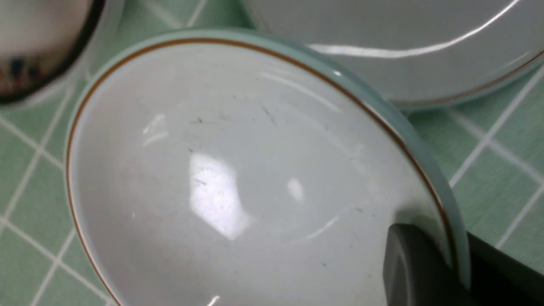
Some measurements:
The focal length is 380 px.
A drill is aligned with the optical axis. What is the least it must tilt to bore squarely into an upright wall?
81 deg
